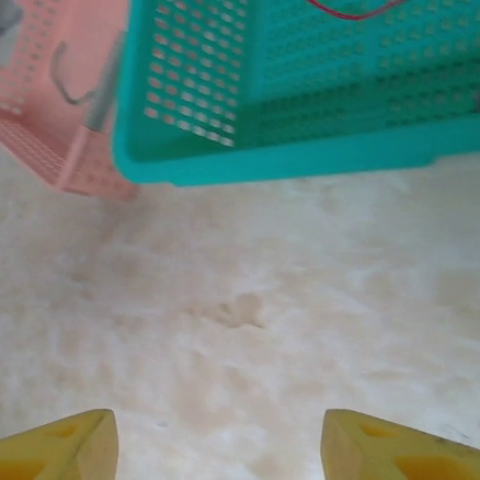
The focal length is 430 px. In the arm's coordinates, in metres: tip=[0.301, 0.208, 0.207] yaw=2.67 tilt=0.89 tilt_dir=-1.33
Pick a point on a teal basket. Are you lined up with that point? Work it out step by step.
Teal basket: at (242, 90)
Going straight down, the gripper lands at: (436, 376)
Error right in the picture ~ -0.119 m
Error up in the picture ~ 0.220 m
Picture right, in the arm's axes = (cos(yaw), sin(yaw)) = (cos(2.67), sin(2.67)) = (-0.891, 0.454)
Picture up, in the arm's axes = (-sin(yaw), cos(yaw)) = (-0.454, -0.891)
Move = error right * picture right + error up * picture up = -0.119 * (-0.891, 0.454) + 0.220 * (-0.454, -0.891) = (0.006, -0.250) m
New position = tip + move = (0.301, 0.208) + (0.006, -0.250) = (0.307, -0.042) m
Distance to move = sqrt(0.006**2 + (-0.250)**2) = 0.250 m
Lined up (within 0.02 m)? 0.250 >= 0.02, so no
